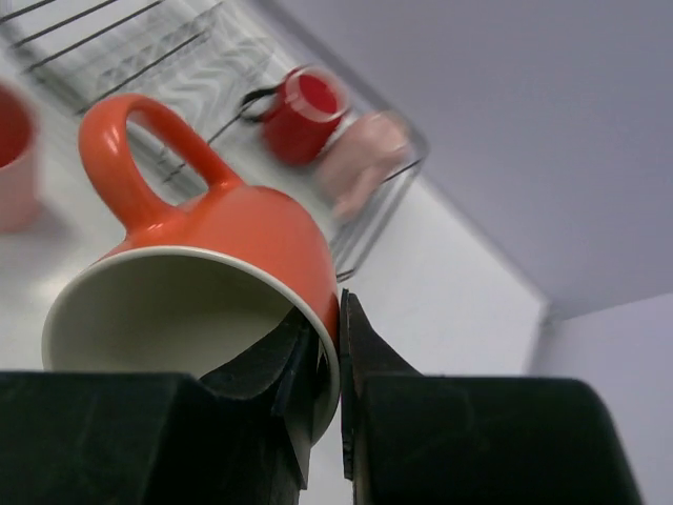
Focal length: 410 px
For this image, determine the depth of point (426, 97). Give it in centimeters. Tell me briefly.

Relative to the camera, point (426, 97) sits at a depth of 58.0 cm.

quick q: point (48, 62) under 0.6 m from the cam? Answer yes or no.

Yes

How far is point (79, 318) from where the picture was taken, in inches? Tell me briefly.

The distance from the camera to point (79, 318) is 4.6 in.

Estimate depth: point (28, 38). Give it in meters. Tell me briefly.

In this image, the depth of point (28, 38) is roughly 0.447 m.

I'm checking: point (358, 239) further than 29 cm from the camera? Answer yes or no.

Yes

